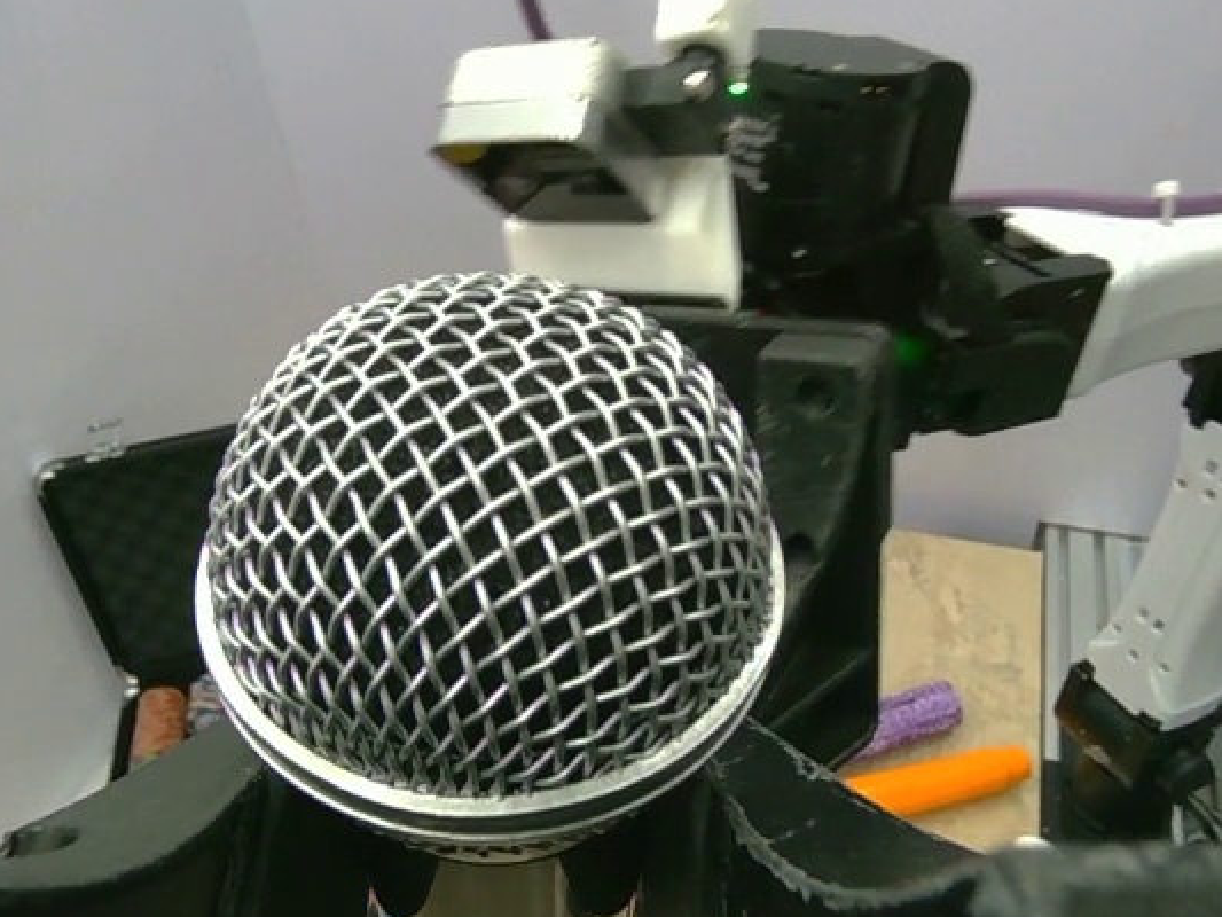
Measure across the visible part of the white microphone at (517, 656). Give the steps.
Actual size ≈ 4.6 cm
Opposite edges: (211, 506), (711, 751)
Size in pixels = √((711 − 211)² + (751 − 506)²) = 557 px
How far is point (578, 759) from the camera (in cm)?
7.6
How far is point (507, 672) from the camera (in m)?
0.073
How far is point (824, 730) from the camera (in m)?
0.216
